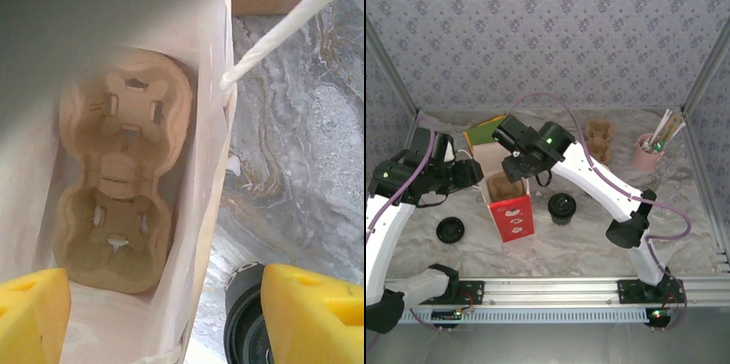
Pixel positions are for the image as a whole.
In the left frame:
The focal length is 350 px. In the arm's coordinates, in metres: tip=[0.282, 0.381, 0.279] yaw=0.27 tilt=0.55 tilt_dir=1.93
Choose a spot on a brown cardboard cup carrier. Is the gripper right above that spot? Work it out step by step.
Brown cardboard cup carrier: at (118, 170)
Spot straight below the gripper: (178, 217)
Offset right in the image ~ -0.050 m
Offset up in the image ~ 0.042 m
Image right, in the arm's axes = (cos(yaw), sin(yaw)) = (cos(0.27), sin(0.27)) = (0.964, 0.267)
Image up, in the arm's axes = (-sin(yaw), cos(yaw)) = (-0.267, 0.964)
Move = offset right * image right + offset up * image up = -0.050 * (0.964, 0.267) + 0.042 * (-0.267, 0.964) = (-0.059, 0.027) m
Goal = tip + move = (0.282, 0.381) + (-0.059, 0.027) = (0.223, 0.408) m
Distance to move = sqrt((-0.059)**2 + 0.027**2) = 0.065 m
Lined up (within 0.02 m)? 0.065 >= 0.02, so no
